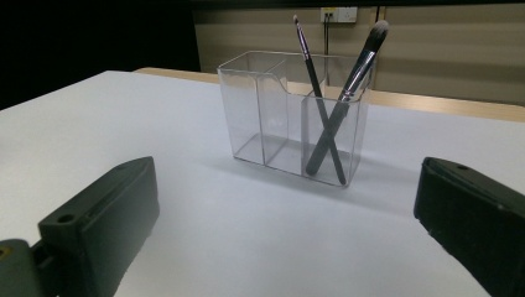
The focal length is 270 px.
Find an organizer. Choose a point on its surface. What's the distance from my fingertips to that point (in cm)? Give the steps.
Where the fingertips would meet: at (283, 168), depth ≈ 11.2 cm
Organizer: at (276, 128), depth ≈ 24.3 cm
Forward = object depth - fingertip depth = 24.3 - 11.2 = 13.1 cm
Right of the fingertips ≈ 0.5 cm
Down from the fingertips ≈ -2.7 cm
Straight-line distance = sqrt(forward^2 + right^2 + down^2) = sqrt(13.1^2 + 0.5^2 + (-2.7)^2) = 13.4 cm
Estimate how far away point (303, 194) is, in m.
0.243
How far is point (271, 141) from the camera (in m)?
0.255
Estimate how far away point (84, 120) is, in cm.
40.6
